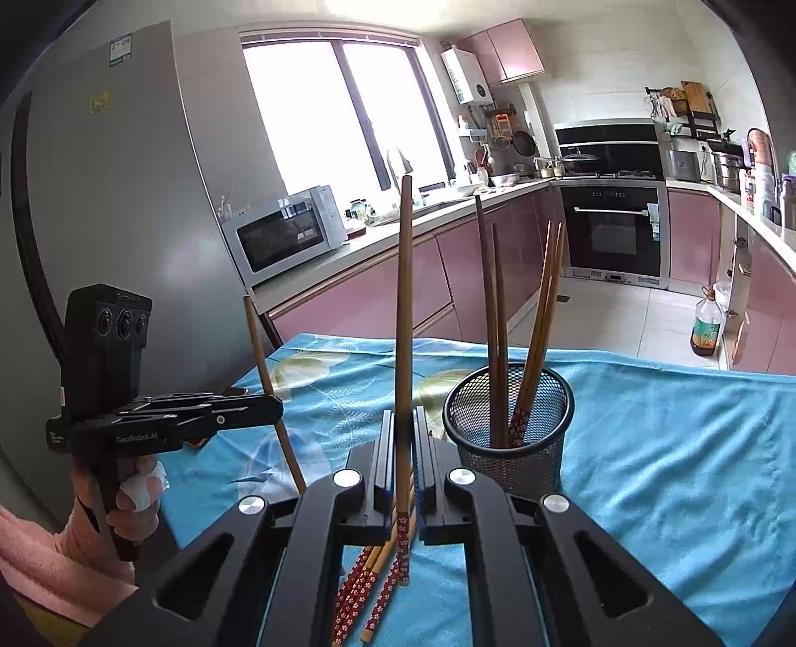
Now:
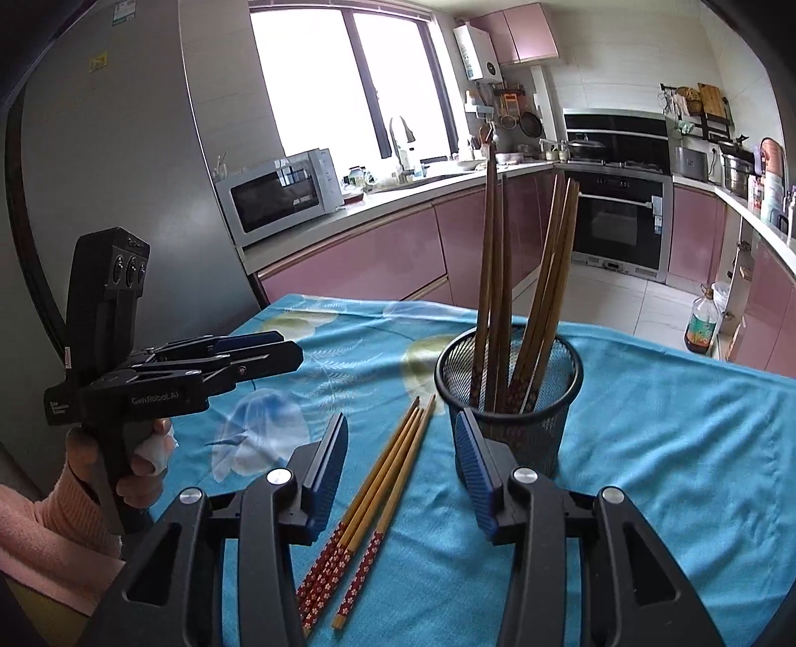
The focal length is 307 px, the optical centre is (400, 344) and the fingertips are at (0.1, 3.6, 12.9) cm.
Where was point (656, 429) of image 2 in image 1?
[654, 444]
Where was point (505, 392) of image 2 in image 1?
[507, 425]
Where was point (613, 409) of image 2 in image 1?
[613, 429]
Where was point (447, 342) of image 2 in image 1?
[455, 379]
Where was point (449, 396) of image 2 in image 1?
[455, 437]
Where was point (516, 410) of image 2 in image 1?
[519, 442]
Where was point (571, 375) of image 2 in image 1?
[563, 405]
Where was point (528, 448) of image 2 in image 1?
[528, 475]
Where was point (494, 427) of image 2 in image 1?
[496, 460]
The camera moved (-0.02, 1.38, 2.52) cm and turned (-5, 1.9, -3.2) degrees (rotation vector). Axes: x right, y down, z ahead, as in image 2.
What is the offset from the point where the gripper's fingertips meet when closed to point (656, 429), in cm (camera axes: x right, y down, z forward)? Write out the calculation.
In image 1: (654, 444)
Lens distortion: significant, but it mostly cancels in the depth
Corrected for the turn = (654, 444) rotated by (5, -1.9, 3.2) degrees = (626, 426)
Parallax in x = 626 - 656 = -30 px
Pixels from centre = 626 - 400 = 226 px
Depth = (focal length × move right - pixels from centre × move ahead) / parallax = (307 × (-0.02) - 226 × 2.52) / (-30) = (-6.14 - 569.52) / (-30) = -575.66 / (-30) = 19.2 cm
Right of the camera ≈ 22.7 cm
Down from the camera ≈ 7.5 cm
Offset = (right, down, depth) - fingertips = (22.7, 7.5, 19.2) - (0.1, 3.6, 12.9) = (22.6, 3.9, 6.3) cm
Is that point where the fingertips would close? no
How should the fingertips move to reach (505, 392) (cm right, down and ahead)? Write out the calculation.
In image 1: (507, 425)
Lens distortion: too large to triangulate
Depth ≈ 19.7 cm
Right of the camera ≈ 7.1 cm
Down from the camera ≈ 3.3 cm
Offset = (right, down, depth) - fingertips = (7.1, 3.3, 19.7) - (0.1, 3.6, 12.9) = (7.0, -0.3, 6.8) cm
Is that point where the fingertips would close? no
